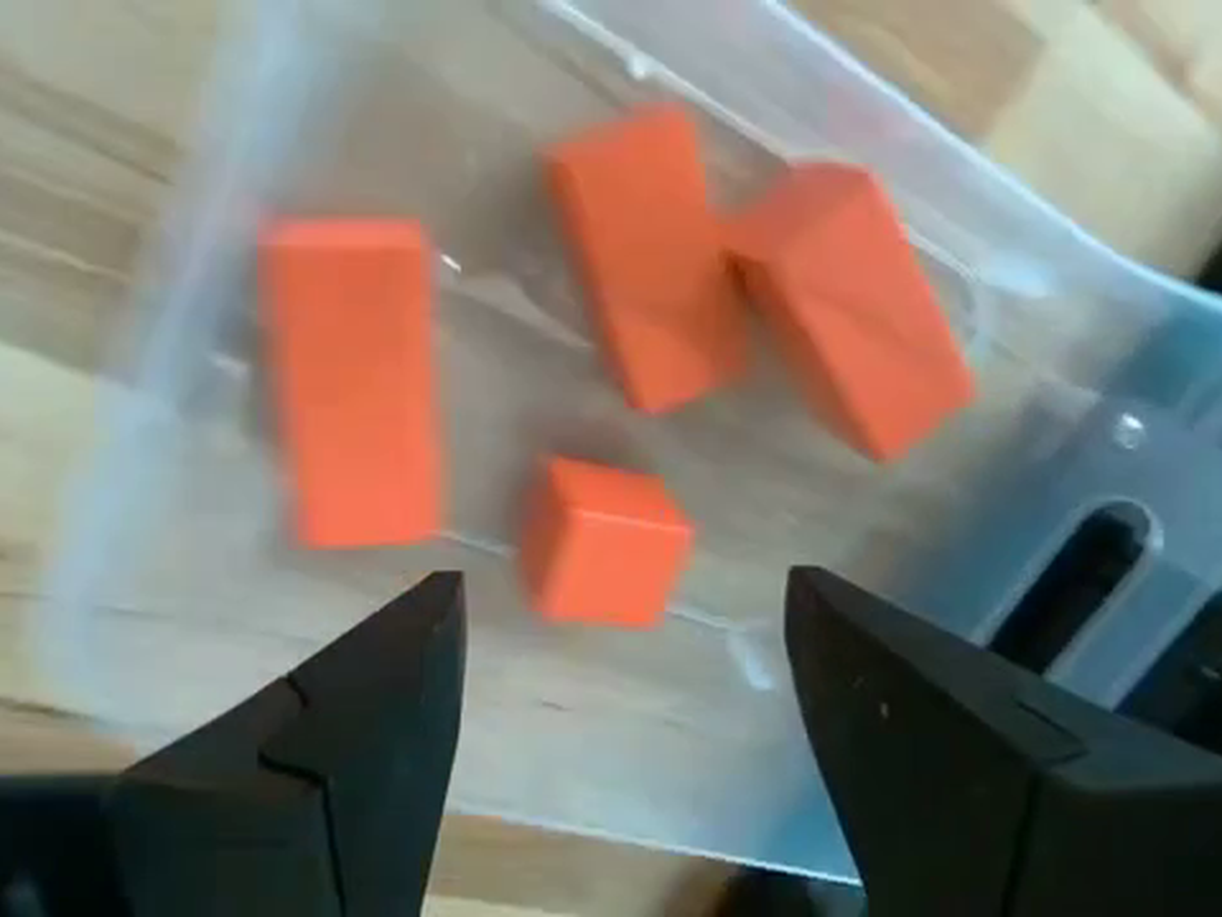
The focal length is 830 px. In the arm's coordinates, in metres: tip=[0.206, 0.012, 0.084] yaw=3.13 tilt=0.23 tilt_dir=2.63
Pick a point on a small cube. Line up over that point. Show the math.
Small cube: pixel (602, 533)
Where the gripper would land: (519, 349)
Gap right in the image ~ 0.012 m
Gap up in the image ~ -0.032 m
Image right, in the arm's axes = (cos(yaw), sin(yaw)) = (cos(3.13), sin(3.13)) = (-1.000, 0.012)
Image up, in the arm's axes = (-sin(yaw), cos(yaw)) = (-0.012, -1.000)
Move = gap right * image right + gap up * image up = 0.012 * (-1.000, 0.012) + (-0.032) * (-0.012, -1.000) = (-0.012, 0.032) m
Target = tip + move = (0.206, 0.012) + (-0.012, 0.032) = (0.194, 0.044) m
Distance to move = sqrt((-0.012)**2 + 0.032**2) = 0.034 m
Lined up already (within 0.02 m)? 0.034 >= 0.02, so no
